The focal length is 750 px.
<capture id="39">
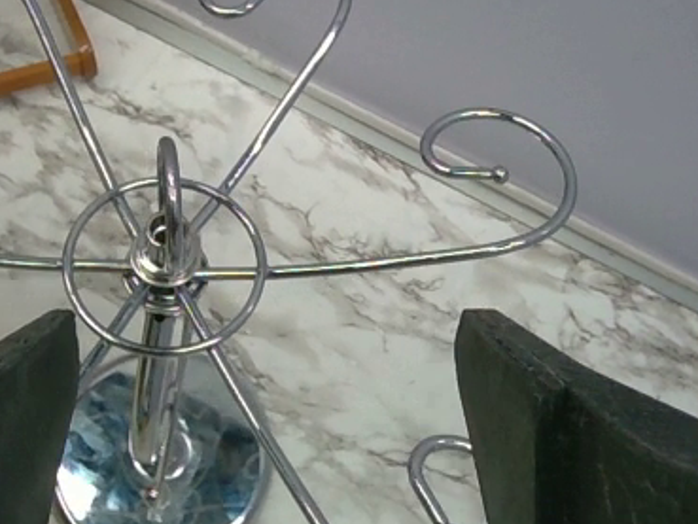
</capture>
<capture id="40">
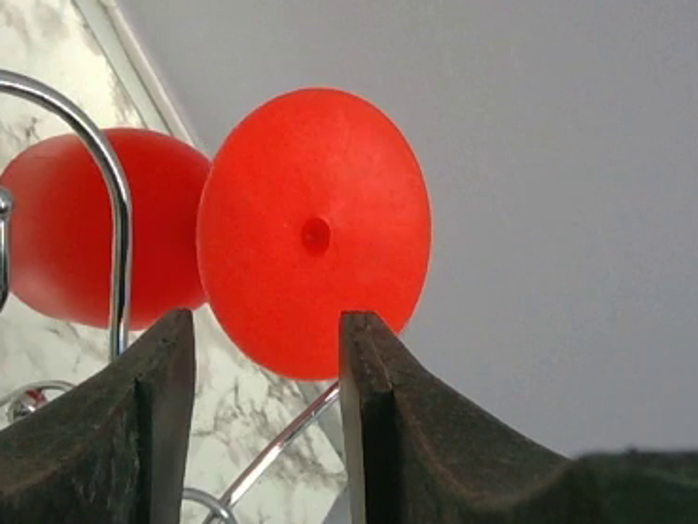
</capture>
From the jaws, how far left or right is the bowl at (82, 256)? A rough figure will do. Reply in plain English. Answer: Measured sideways from the fingers, the position of the bowl at (82, 256) is 67mm to the left.
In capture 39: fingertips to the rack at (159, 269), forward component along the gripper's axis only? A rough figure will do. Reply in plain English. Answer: The axial distance from the jaws to the rack at (159, 269) is 41mm.
